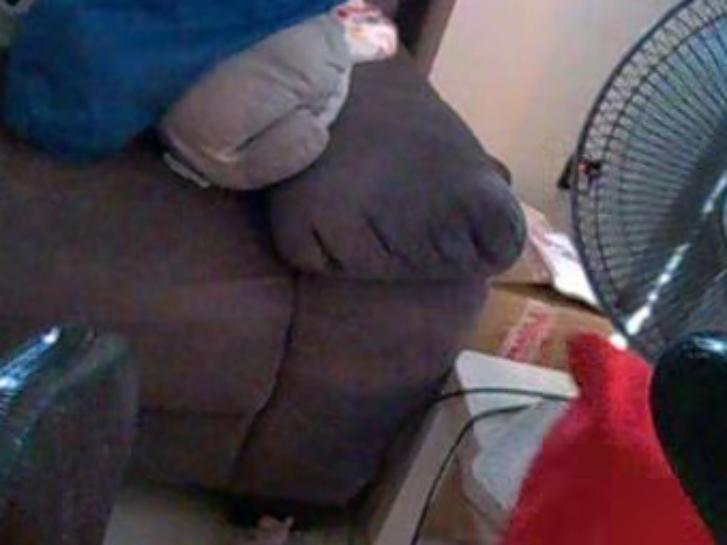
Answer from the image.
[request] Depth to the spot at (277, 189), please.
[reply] 0.930 meters
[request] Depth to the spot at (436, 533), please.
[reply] 1.211 meters
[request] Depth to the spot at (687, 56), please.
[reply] 0.635 meters
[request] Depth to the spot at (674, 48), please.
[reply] 0.635 meters
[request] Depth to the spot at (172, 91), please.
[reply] 0.895 meters
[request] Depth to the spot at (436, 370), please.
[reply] 1.005 meters
